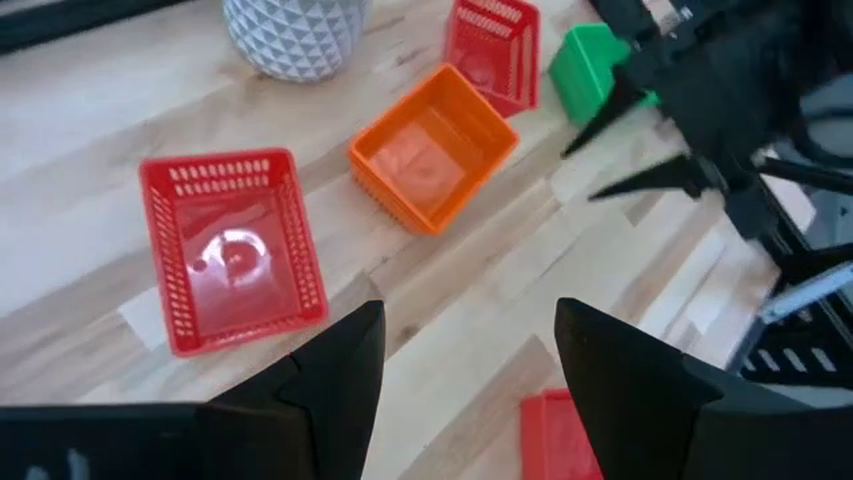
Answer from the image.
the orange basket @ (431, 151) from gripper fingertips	398 mm
